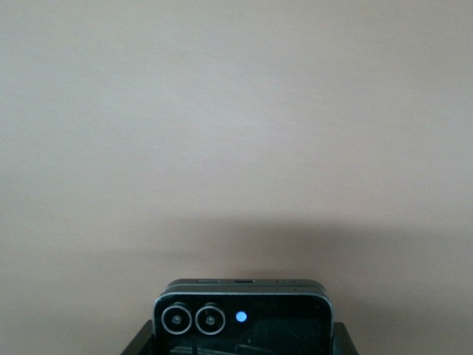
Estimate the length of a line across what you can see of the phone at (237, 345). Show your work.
Real span ≈ 7.3 cm
Edges: (155, 345), (331, 345)
Span in pixels = 331 − 155 = 176 px
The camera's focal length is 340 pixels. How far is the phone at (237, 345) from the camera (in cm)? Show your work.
Depth = focal length × real span / span in pixels = 340 × 7.3 / 176 = 14.1 cm
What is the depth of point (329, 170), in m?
0.222
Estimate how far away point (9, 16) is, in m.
0.208
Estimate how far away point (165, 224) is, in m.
0.225
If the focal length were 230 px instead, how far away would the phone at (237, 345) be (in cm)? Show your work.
Depth = focal length × real span / span in pixels = 230 × 7.3 / 176 = 9.5 cm
